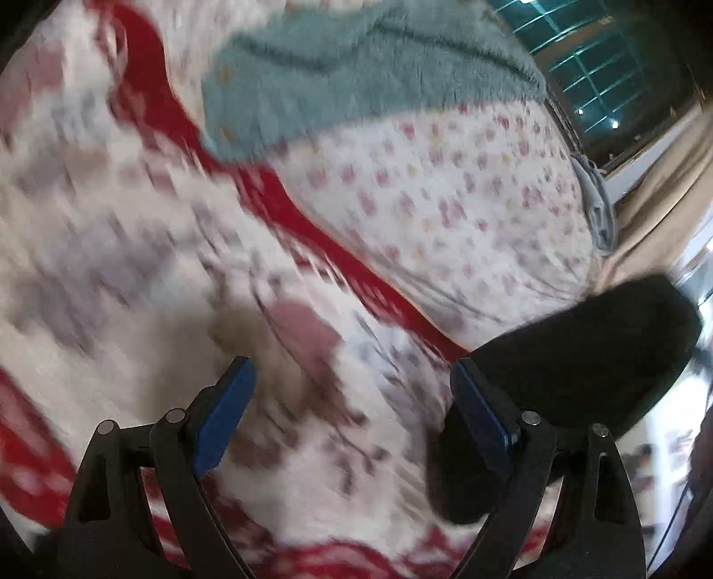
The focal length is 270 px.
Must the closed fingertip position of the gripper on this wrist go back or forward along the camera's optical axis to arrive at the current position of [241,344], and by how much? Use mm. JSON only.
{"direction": "forward", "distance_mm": 69}

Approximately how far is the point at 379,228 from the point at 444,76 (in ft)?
1.043

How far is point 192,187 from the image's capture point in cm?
25.0

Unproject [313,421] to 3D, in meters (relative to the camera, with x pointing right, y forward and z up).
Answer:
(-0.033, 0.208, -0.108)

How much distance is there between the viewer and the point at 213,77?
0.297m

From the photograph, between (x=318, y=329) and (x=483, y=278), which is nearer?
(x=318, y=329)

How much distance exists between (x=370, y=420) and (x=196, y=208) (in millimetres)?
265

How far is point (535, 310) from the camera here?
631mm

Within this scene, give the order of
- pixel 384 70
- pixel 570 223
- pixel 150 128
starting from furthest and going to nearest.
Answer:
1. pixel 570 223
2. pixel 384 70
3. pixel 150 128

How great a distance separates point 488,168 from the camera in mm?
465

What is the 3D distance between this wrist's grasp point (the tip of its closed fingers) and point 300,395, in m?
0.107

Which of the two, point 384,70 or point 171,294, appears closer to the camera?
point 171,294

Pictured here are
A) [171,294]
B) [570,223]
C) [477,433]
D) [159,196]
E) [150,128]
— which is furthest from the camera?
[570,223]

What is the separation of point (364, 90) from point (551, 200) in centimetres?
48.4

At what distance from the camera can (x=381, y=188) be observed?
436mm

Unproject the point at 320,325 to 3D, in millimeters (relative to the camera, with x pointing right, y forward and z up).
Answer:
(-34, 280, -36)

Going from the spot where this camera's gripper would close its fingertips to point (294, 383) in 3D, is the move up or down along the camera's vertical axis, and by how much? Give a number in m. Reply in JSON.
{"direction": "down", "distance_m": 0.042}

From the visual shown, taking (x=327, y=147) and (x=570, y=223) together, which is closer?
(x=327, y=147)

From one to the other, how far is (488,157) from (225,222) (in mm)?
490

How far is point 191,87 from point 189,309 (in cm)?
40.3

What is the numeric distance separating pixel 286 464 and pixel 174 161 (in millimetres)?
337

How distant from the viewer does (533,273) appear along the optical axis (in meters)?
0.605

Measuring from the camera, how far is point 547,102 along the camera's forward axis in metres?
0.544

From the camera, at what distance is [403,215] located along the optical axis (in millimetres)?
460

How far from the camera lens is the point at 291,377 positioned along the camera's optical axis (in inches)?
8.53

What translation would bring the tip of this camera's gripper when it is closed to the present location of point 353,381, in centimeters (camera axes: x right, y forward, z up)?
(0.1, 13.8, -5.8)

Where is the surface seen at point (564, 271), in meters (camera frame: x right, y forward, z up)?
(0.581, 0.589, 0.055)
